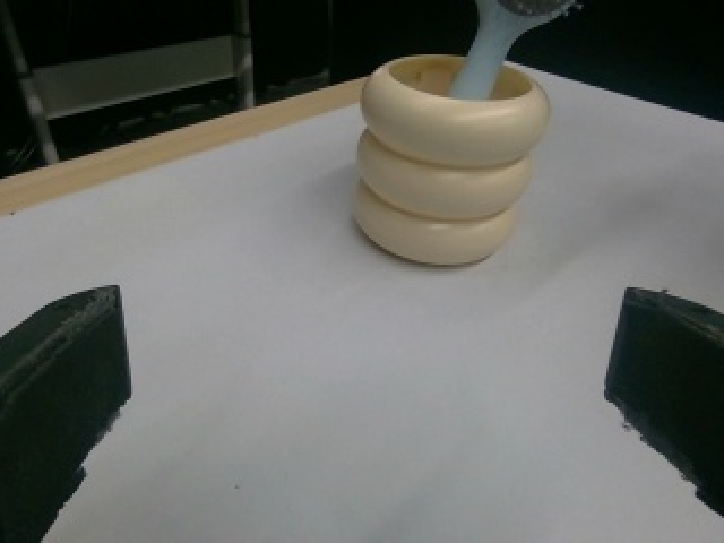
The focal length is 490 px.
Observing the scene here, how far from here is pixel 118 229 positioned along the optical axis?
0.30 m

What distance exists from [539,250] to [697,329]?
0.26 m

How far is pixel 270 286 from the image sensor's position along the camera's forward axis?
0.28m

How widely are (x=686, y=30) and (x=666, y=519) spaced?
26.14 inches

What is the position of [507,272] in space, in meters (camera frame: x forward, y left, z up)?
(0.306, -0.088, -0.001)

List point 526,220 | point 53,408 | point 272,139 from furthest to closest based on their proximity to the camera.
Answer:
point 272,139, point 526,220, point 53,408

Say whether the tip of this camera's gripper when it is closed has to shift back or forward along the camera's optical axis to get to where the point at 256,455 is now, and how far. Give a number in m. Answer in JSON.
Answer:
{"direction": "forward", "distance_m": 0.082}

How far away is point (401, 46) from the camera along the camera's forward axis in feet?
4.50

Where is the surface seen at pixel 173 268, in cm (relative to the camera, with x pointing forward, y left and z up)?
(27.9, 11.1, 0.2)

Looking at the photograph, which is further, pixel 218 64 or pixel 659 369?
pixel 218 64

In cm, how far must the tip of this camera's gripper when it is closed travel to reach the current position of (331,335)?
14.0

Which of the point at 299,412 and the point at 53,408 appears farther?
the point at 299,412

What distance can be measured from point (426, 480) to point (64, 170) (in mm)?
377

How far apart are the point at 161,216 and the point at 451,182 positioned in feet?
0.62

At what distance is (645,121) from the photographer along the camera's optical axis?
52.2 centimetres

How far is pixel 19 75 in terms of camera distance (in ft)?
4.14

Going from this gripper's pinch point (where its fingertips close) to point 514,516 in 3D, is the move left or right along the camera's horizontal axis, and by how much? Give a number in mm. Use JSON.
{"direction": "right", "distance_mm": 57}

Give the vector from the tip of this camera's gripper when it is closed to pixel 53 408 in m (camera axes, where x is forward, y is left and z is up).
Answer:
(-0.052, 0.042, -0.011)

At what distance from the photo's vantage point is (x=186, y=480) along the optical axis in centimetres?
18.4

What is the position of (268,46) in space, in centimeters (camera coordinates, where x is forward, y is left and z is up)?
(215.6, 42.1, 100.3)

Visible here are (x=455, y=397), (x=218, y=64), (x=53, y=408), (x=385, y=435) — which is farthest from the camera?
(x=218, y=64)

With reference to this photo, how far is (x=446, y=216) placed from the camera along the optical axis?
0.895 ft

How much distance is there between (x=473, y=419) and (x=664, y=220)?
0.25m

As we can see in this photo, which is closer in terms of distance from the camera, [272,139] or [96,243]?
[96,243]

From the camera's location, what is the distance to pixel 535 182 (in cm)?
40.1

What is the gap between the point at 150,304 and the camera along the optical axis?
0.26 meters

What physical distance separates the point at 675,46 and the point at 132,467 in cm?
77.1
